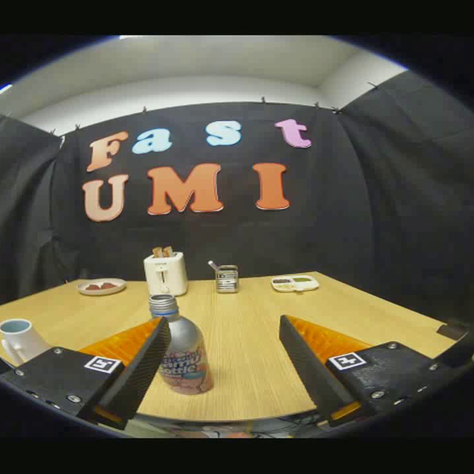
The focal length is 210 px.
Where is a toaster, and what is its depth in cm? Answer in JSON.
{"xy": [164, 273], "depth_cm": 65.0}
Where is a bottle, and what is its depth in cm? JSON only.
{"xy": [184, 355], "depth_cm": 18.1}
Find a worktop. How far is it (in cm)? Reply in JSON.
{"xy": [251, 329], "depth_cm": 40.3}
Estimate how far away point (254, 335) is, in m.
0.374
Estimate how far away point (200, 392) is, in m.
0.197
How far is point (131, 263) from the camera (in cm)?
95.4
